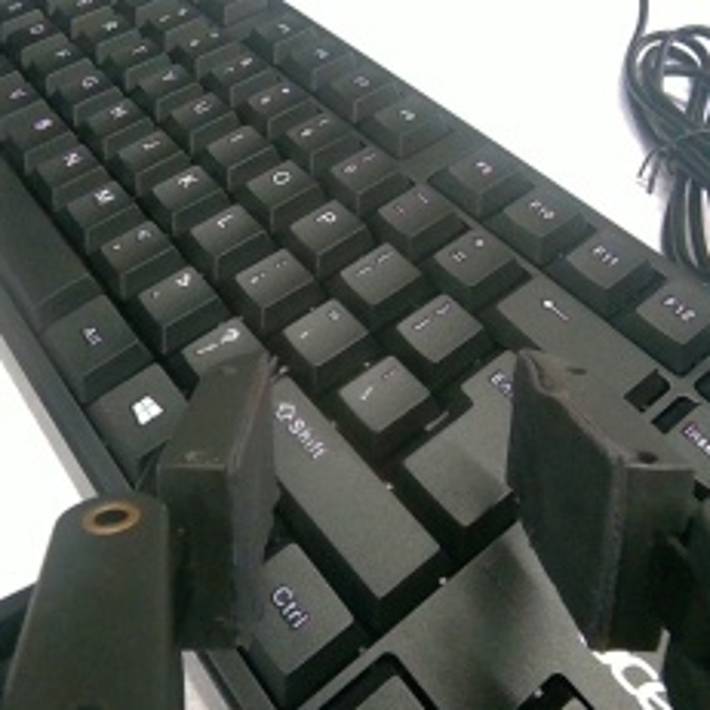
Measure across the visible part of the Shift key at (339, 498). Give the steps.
Actual span ≈ 1.8 cm
Edge pixels: (296, 535), (371, 471)
Span in the image = √((371 − 296)² + (535 − 471)²) = 99 px
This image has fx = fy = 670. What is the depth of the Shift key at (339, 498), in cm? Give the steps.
Depth = focal length × actual span / span in the image = 670 × 1.8 / 99 = 12.2 cm
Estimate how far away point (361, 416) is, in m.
0.13
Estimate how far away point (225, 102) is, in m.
0.19
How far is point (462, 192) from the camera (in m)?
0.16
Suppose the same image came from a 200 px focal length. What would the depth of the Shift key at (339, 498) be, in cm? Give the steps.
Depth = focal length × actual span / span in the image = 200 × 1.8 / 99 = 3.6 cm
